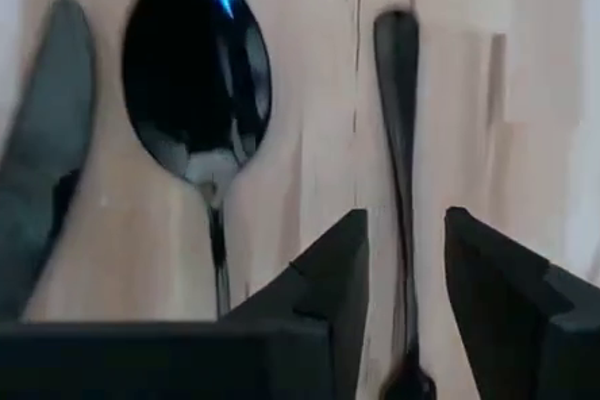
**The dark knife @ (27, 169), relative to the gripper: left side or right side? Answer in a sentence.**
The dark knife @ (27, 169) lies to the gripper's left.

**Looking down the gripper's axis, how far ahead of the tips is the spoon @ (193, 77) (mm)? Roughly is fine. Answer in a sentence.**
Depth-wise, along the approach, the spoon @ (193, 77) lies in front of the fingers by 36 mm.

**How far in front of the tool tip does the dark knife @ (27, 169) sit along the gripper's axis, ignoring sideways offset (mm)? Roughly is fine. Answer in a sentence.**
The gripper's remaining advance to be level with the dark knife @ (27, 169) is 19 mm.

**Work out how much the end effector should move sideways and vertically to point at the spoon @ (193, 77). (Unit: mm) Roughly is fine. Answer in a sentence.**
The in-plane displacement between the gripper axis and the spoon @ (193, 77) amounts to 61 mm left and 32 mm up.

